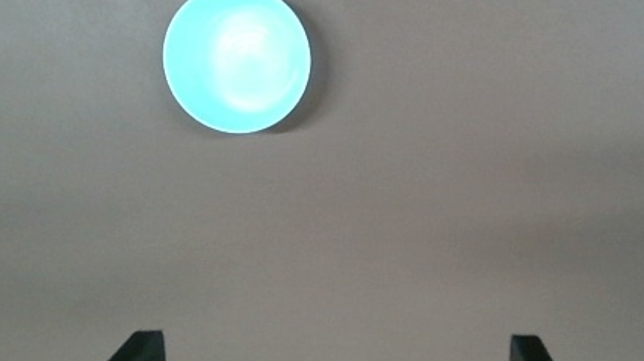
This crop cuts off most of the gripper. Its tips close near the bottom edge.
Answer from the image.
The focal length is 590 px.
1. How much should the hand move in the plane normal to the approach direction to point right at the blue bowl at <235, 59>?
0.113 m to the left, 0.085 m up.
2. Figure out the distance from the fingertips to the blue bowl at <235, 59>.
About 0.386 m.
